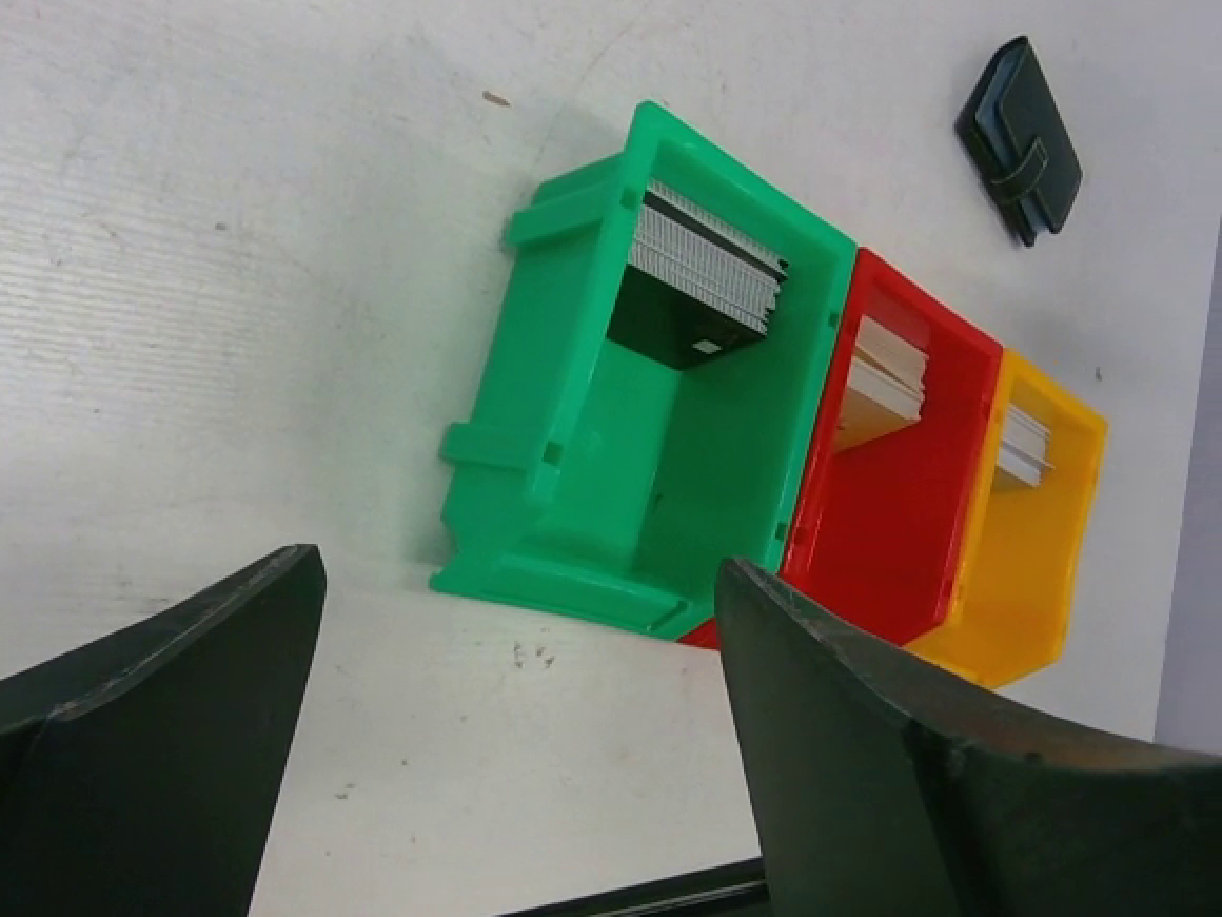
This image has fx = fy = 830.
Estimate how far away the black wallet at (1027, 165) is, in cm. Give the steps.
Real span ≈ 11.3 cm
Edge pixels: (986, 67), (1055, 233)
Apparent span = √((1055 - 986)² + (233 - 67)²) = 180 px
Depth = focal length · real span / apparent span = 830 · 11.3 / 180 = 52.1 cm
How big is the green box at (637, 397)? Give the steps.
Real span ≈ 18.5 cm
Edge pixels: (584, 616), (701, 137)
Apparent span = √((701 - 584)² + (616 - 137)²) = 493 px
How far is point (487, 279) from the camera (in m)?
0.337
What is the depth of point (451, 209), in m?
0.326
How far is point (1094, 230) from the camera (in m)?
0.596
